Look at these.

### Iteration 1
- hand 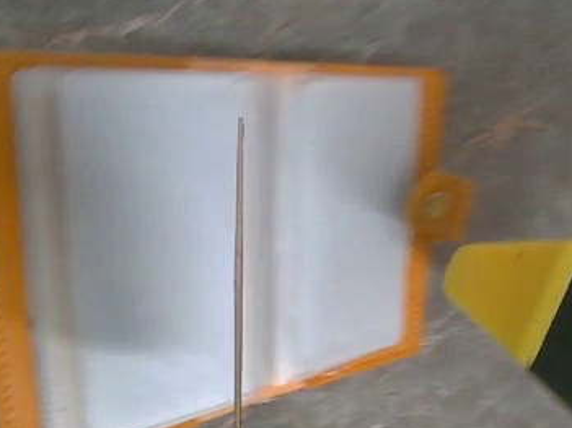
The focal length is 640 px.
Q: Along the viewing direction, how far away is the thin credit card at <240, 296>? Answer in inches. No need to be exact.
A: 7 inches

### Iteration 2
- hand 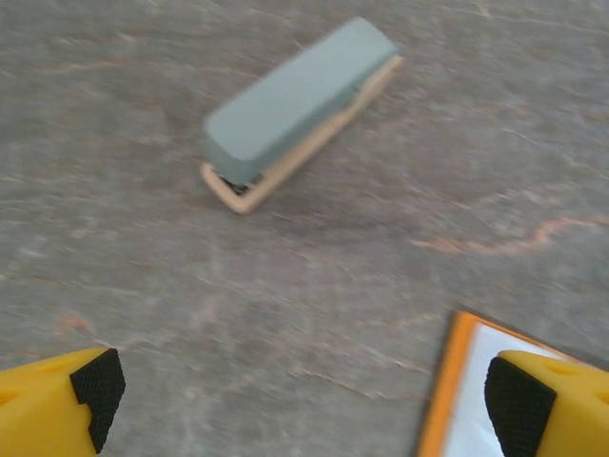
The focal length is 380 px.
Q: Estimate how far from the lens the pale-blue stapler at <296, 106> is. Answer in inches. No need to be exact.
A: 8 inches
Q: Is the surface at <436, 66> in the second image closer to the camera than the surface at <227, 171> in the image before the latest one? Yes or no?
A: no
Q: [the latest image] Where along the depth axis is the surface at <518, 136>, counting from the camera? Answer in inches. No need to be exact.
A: 11 inches
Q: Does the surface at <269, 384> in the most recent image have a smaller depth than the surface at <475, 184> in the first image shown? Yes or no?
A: yes
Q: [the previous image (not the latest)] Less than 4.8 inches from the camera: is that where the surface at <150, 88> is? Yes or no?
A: no
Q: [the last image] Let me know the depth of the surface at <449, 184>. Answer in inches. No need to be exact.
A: 11 inches
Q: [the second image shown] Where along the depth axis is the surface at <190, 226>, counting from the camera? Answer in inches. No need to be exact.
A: 9 inches
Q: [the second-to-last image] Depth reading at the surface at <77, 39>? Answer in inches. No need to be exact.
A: 6 inches
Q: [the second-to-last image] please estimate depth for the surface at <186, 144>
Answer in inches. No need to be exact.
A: 7 inches
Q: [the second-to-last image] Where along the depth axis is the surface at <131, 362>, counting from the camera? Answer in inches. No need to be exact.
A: 6 inches
